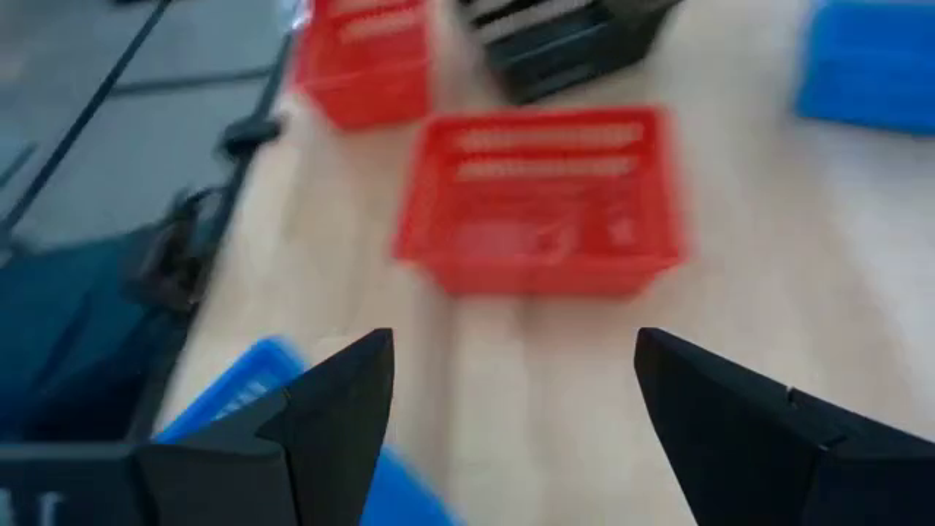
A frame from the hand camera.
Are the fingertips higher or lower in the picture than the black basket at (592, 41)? In the picture, the fingertips appear lower than the black basket at (592, 41).
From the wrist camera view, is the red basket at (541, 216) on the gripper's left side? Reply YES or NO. NO
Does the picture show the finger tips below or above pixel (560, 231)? The finger tips appear below pixel (560, 231) in the picture.
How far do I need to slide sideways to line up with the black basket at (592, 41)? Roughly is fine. To line the gripper up with the black basket at (592, 41), it needs to move 8 cm to the right.
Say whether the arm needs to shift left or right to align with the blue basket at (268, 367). To center on the blue basket at (268, 367), the arm must translate left.
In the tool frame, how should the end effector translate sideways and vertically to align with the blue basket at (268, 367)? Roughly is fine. The alignment correction needed for the blue basket at (268, 367) in the gripper's own frame is 11 cm to the left and 8 cm down.
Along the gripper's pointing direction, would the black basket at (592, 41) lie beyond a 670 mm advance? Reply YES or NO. NO
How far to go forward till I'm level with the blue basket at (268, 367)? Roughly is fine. For the fingertips to be even with the blue basket at (268, 367), the arm must advance 11 cm.
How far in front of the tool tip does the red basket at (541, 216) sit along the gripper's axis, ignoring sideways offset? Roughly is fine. Only counting the approach direction, the red basket at (541, 216) is forward of the fingertip plane by 22 cm.
